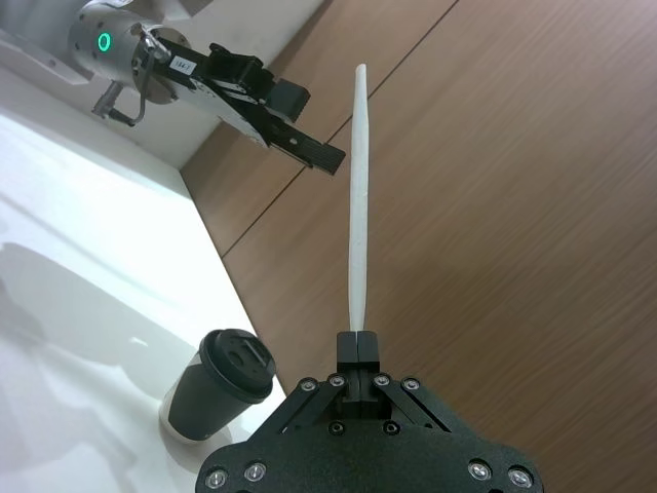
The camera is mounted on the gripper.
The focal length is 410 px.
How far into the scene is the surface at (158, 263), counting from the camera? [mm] 630 millimeters
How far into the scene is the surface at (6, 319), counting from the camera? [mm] 367 millimeters
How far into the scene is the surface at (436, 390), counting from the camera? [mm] 500 millimeters
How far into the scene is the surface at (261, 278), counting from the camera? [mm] 746 millimeters
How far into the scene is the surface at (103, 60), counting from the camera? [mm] 298 millimeters
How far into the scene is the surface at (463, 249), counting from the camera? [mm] 543 millimeters
